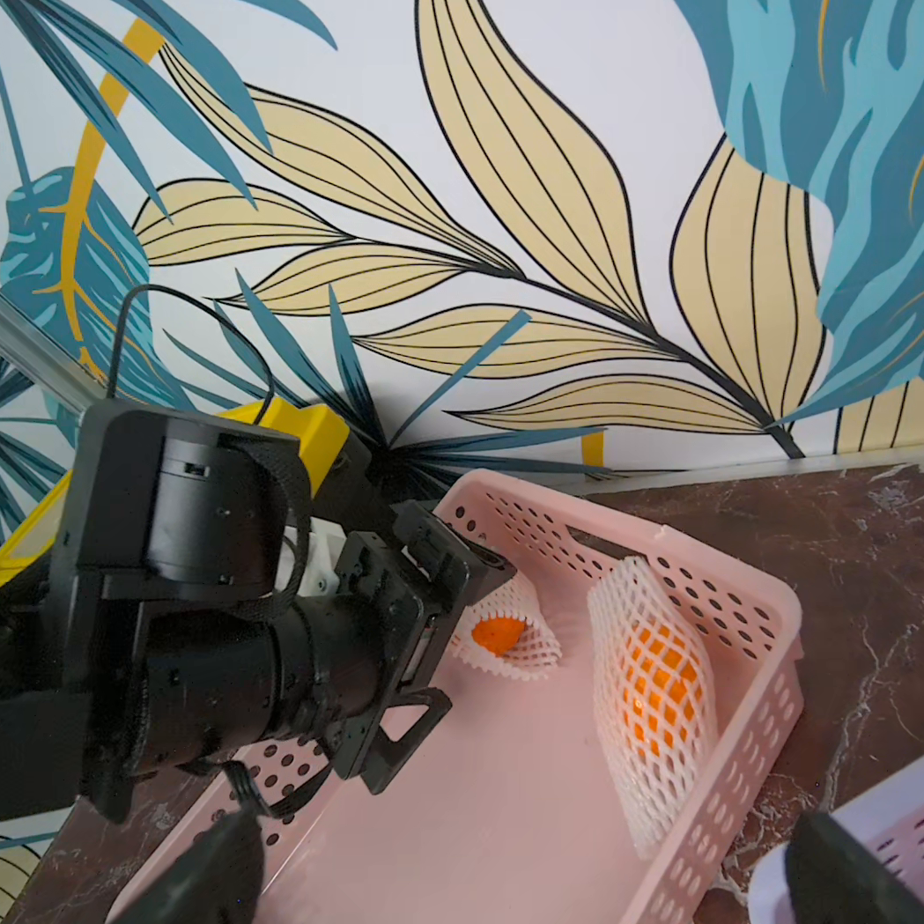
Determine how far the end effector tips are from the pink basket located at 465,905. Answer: 28.6cm.
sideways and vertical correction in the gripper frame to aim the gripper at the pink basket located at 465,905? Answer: 3.1cm left / 24.7cm down.
